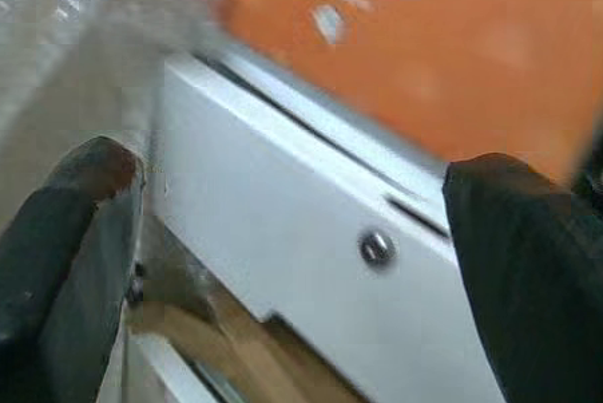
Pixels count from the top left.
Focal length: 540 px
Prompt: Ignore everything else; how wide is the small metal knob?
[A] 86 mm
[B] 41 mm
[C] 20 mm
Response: [C]

